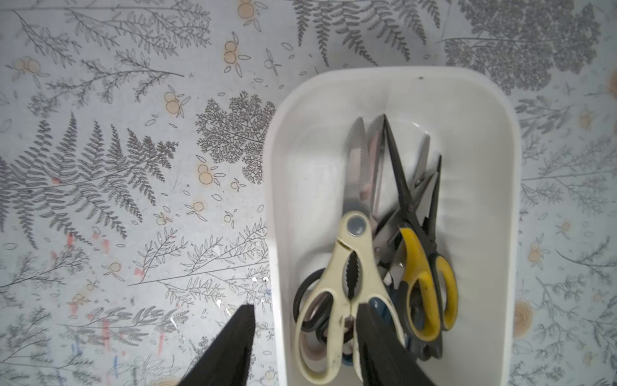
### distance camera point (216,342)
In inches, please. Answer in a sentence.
Looking through the camera, point (216,342) is about 2.8 inches away.

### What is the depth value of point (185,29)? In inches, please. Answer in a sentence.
Point (185,29) lies at roughly 6.9 inches from the camera.

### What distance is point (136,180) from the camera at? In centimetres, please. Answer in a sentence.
The estimated depth of point (136,180) from the camera is 18.4 centimetres.

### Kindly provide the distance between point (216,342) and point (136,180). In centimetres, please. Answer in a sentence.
Point (216,342) and point (136,180) sit about 17.0 centimetres from each other.

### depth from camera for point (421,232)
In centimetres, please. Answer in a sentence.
The depth of point (421,232) is 18.1 centimetres.

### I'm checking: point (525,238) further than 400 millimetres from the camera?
no

